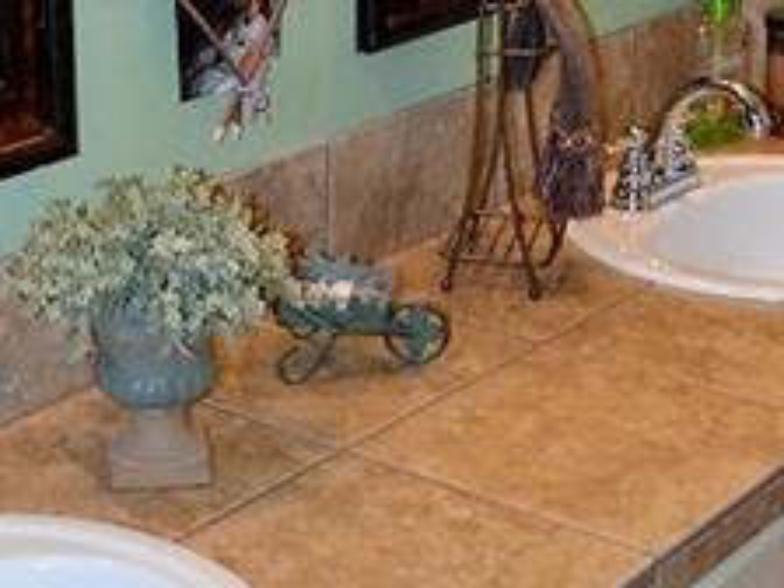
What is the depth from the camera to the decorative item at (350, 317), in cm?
183.8
